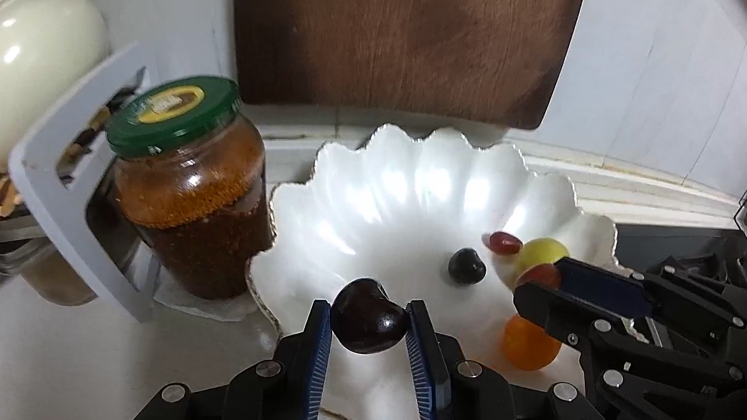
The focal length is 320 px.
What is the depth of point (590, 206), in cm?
34.9
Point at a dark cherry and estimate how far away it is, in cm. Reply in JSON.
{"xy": [369, 317], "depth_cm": 11.0}
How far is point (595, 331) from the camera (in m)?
0.09
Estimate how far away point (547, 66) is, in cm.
21.5
